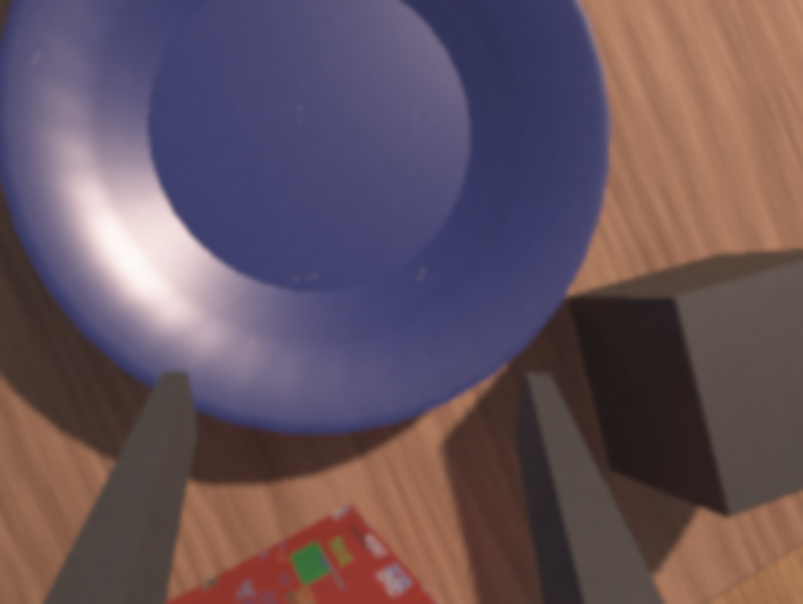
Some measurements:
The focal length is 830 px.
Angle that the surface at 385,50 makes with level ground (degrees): 0°
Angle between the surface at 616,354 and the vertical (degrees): 0°
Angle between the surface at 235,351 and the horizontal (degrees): 29°
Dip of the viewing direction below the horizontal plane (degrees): 74°
